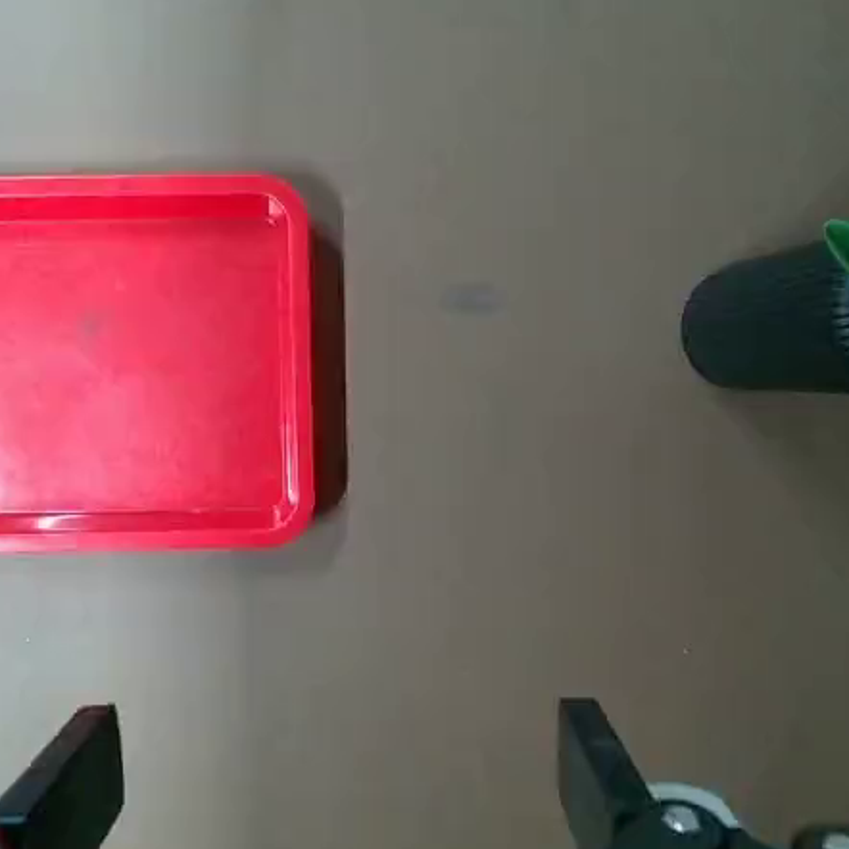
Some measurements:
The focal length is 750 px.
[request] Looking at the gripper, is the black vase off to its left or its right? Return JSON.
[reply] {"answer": "right"}
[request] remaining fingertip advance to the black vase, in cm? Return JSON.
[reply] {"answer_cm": 29.1}
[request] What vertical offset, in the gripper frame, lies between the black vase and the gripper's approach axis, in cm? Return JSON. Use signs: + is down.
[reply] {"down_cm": -9.6}
